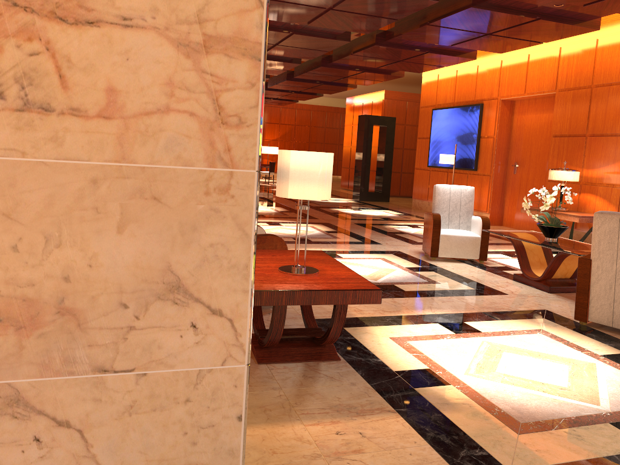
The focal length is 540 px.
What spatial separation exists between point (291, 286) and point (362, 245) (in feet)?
16.0

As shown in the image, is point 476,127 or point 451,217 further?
point 476,127

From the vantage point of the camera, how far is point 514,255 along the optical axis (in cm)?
769

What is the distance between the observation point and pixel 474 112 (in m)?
11.8

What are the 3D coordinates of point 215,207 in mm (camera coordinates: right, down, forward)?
(-274, -11, 1563)

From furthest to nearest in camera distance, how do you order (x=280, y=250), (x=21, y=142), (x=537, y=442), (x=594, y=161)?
(x=594, y=161) > (x=280, y=250) > (x=537, y=442) > (x=21, y=142)

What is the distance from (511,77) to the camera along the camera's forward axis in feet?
35.3

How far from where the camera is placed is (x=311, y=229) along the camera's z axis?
902 centimetres

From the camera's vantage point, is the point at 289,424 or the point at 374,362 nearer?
the point at 289,424

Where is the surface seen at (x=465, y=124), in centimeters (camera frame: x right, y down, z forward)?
(351, -195, 1208)

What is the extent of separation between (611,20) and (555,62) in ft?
3.97

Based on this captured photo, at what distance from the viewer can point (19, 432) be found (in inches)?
57.7

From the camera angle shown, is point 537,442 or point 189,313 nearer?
point 189,313

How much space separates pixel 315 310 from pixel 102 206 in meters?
3.05

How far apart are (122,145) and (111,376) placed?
655 millimetres

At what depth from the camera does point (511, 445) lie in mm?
2436

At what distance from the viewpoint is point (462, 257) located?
271 inches

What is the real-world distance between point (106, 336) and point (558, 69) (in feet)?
32.7

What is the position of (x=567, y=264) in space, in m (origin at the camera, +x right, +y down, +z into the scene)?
(2.67, 0.56, 5.56)

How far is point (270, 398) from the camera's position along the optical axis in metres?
2.74

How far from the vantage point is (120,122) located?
1.45 meters

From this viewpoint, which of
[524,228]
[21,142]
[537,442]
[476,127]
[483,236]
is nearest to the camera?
[21,142]

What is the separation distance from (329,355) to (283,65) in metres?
10.2
